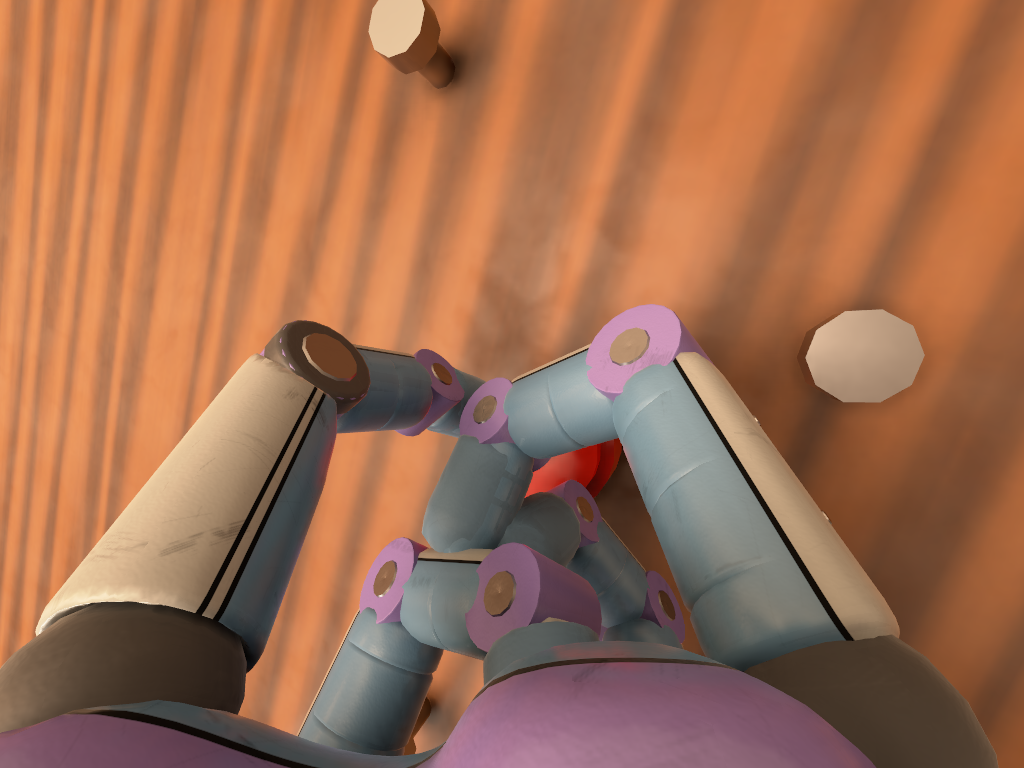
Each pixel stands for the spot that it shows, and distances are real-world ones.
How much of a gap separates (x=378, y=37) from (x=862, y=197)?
0.603 feet

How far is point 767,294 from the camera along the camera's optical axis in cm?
15.3

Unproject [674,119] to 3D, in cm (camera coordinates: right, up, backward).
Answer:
(6.0, 9.8, -16.1)

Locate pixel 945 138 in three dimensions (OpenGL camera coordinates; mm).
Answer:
(132, 75, -132)

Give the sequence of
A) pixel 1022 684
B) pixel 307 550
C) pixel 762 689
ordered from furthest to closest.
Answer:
1. pixel 307 550
2. pixel 1022 684
3. pixel 762 689

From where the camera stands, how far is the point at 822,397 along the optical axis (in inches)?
5.85

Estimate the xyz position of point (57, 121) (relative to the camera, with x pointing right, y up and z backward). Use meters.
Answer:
(-0.331, 0.191, -0.315)

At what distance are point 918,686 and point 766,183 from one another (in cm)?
15.5

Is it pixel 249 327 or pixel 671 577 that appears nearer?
pixel 671 577

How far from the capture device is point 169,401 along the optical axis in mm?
287

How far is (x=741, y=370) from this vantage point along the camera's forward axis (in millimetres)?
158

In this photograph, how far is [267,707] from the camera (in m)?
0.27

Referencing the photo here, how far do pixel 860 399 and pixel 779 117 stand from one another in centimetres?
10.0

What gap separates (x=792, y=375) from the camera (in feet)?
0.50

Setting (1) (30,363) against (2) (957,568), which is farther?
(1) (30,363)

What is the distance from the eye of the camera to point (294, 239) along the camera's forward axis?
236 mm

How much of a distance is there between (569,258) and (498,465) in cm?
10.7

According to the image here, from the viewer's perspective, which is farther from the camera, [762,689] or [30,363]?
[30,363]

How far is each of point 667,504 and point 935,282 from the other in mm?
139

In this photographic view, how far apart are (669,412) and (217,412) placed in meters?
0.07

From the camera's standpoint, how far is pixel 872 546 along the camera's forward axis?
0.479ft

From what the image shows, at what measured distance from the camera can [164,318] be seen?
0.28 metres

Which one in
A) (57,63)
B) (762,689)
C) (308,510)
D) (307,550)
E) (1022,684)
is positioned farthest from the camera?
(57,63)
